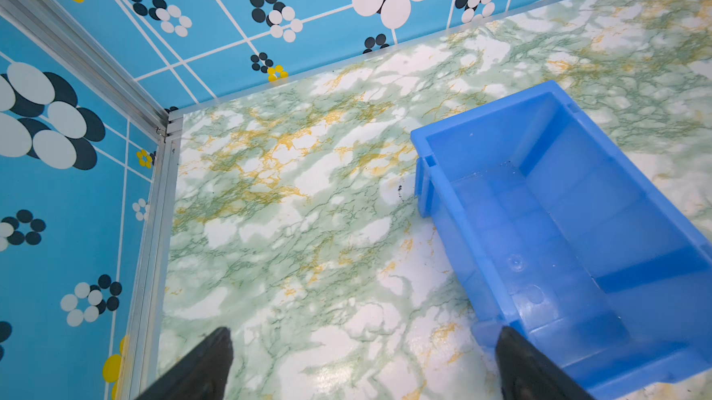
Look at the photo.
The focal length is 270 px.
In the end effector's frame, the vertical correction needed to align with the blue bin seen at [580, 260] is 11.0cm down.
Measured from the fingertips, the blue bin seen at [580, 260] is 30.9cm away.
